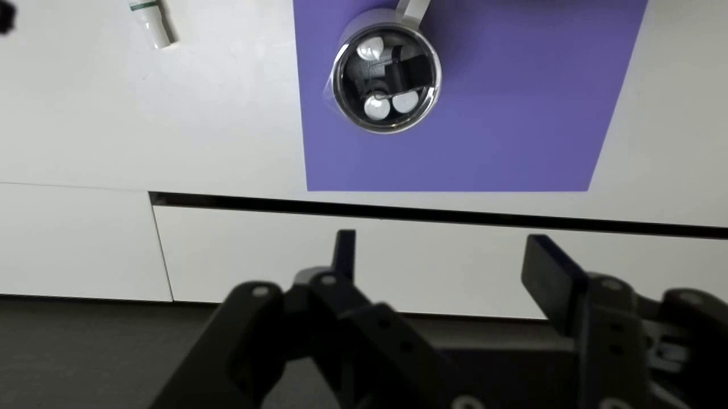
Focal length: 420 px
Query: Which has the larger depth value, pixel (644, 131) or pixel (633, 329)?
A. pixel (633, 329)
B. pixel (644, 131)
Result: B. pixel (644, 131)
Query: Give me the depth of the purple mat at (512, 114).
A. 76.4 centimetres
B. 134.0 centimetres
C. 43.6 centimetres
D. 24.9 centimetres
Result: C. 43.6 centimetres
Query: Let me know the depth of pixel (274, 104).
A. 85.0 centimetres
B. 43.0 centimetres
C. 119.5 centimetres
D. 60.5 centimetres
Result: B. 43.0 centimetres
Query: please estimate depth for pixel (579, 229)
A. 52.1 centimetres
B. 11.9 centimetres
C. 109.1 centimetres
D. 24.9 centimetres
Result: A. 52.1 centimetres
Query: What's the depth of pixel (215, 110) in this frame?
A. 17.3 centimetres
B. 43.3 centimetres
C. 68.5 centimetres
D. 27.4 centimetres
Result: B. 43.3 centimetres
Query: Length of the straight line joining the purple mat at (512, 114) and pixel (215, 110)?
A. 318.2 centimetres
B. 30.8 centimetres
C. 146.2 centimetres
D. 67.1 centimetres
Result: B. 30.8 centimetres
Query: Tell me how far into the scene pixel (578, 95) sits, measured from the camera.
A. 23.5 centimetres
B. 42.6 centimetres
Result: B. 42.6 centimetres
